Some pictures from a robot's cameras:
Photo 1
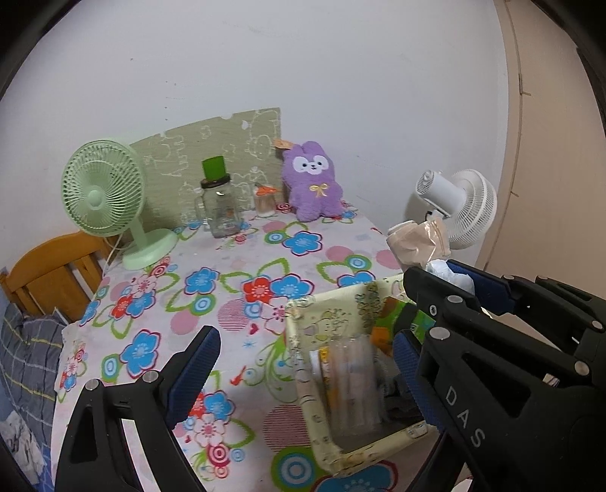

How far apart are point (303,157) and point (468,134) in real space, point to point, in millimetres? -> 741 mm.
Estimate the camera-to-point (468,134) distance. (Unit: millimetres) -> 672 mm.
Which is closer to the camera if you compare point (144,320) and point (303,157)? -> Point (144,320).
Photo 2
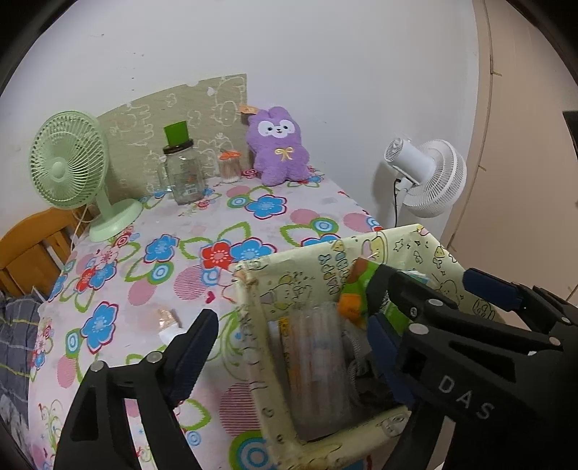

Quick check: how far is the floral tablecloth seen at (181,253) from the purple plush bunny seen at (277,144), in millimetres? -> 323 mm.
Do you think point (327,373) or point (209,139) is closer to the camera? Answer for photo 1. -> Point (327,373).
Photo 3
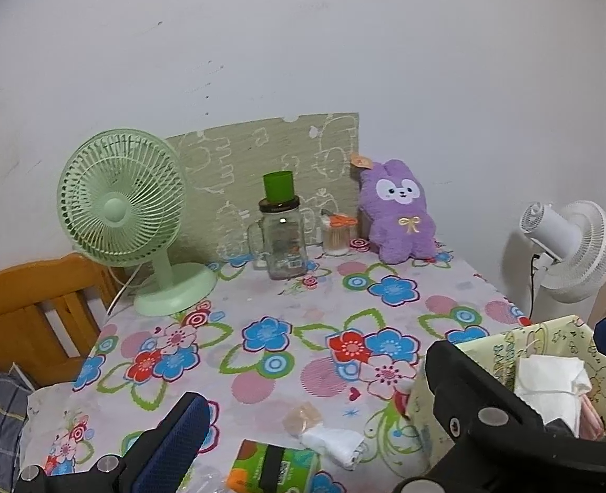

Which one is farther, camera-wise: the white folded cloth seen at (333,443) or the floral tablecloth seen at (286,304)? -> The floral tablecloth.
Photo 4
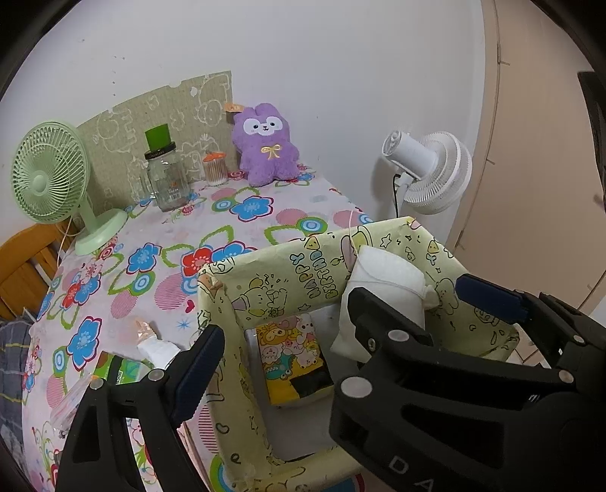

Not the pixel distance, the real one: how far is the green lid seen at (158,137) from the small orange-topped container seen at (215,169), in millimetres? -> 164 mm.
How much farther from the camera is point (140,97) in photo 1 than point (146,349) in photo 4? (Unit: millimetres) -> 183 mm.
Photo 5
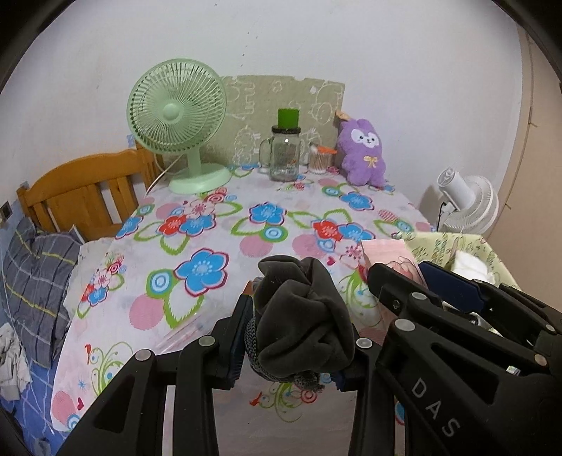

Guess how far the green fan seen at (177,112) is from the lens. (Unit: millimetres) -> 318 mm.
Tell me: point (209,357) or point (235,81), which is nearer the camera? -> Point (209,357).
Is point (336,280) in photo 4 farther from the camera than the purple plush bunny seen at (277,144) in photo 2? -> No.
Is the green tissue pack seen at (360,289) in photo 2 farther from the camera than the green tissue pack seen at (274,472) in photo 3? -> No.
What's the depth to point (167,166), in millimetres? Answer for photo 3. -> 425 mm.
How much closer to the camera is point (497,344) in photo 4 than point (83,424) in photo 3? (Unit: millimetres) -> 183 mm.
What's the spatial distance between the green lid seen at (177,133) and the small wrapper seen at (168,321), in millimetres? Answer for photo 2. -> 376 mm.
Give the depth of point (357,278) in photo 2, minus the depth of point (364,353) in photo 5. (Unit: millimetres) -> 108 mm.
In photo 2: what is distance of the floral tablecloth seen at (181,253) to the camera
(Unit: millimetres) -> 338 mm.
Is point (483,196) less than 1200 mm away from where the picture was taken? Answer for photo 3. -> Yes.
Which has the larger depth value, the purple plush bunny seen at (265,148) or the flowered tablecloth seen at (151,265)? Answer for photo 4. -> The purple plush bunny.
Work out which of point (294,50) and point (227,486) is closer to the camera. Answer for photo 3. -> Point (227,486).
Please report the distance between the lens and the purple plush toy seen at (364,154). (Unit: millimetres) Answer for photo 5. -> 525 mm.
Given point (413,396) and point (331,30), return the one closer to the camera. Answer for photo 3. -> Point (413,396).
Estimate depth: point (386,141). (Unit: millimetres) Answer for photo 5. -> 623 mm.
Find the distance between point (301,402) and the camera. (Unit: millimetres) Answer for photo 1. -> 144 mm.
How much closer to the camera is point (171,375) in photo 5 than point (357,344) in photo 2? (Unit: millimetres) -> 93 mm.
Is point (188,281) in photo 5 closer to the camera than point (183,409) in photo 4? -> No.
